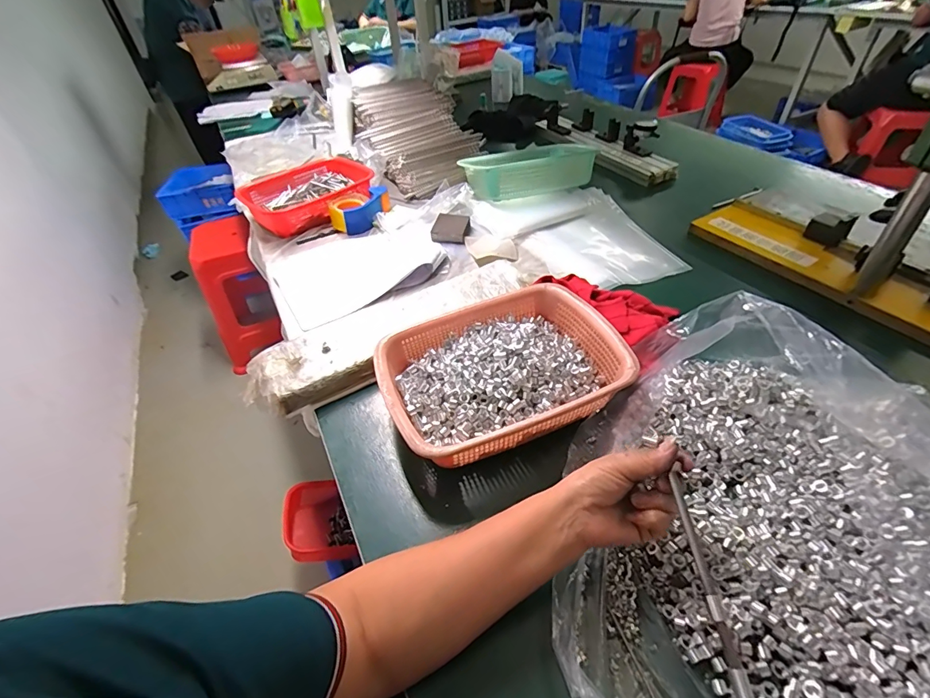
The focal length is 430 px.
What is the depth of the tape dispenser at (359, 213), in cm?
96.8
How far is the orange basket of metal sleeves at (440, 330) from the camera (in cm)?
56.5
